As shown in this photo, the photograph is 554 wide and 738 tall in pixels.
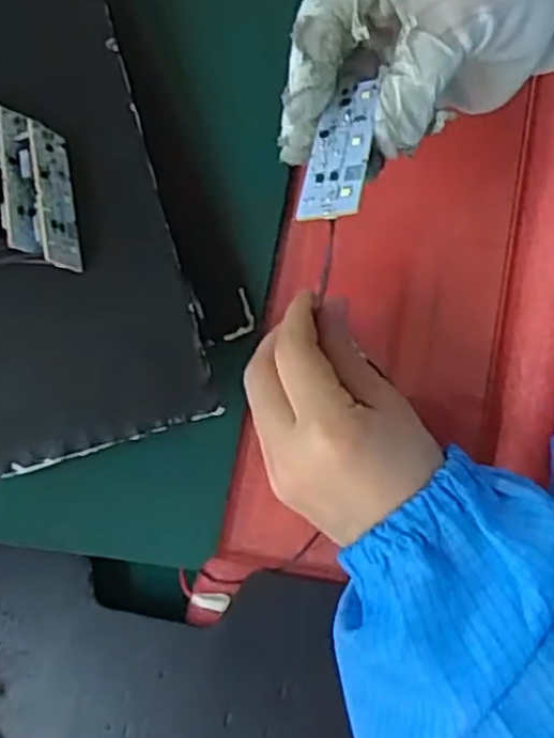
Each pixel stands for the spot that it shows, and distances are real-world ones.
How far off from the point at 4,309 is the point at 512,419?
235 mm

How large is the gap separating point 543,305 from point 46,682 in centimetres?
29.0

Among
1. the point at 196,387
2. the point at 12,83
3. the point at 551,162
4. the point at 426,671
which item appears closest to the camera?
the point at 426,671

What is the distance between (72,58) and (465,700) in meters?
0.373

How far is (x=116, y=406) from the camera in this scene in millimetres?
349

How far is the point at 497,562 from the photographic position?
282 millimetres

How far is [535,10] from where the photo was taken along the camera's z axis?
0.974 ft

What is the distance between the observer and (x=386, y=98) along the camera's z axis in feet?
0.961

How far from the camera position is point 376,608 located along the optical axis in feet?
0.959

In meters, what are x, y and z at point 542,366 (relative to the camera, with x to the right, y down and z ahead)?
(0.125, -0.001, 0.368)

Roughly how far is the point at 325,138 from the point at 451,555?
0.162 m

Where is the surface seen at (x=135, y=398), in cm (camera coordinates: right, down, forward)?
(-6.1, 1.3, 34.9)

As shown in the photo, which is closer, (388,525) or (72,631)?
(388,525)

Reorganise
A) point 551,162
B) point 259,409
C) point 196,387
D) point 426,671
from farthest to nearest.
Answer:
1. point 551,162
2. point 196,387
3. point 259,409
4. point 426,671

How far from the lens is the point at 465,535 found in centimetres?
28.8

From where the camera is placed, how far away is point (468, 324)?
1.283ft

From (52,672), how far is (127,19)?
0.327 meters

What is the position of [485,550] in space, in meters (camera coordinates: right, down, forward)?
(0.075, 0.065, 0.286)

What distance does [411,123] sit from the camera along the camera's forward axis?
0.295m

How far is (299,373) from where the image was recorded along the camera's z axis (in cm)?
29.3

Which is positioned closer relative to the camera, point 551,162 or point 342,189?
point 342,189

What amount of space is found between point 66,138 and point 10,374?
111mm

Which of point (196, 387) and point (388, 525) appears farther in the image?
point (196, 387)
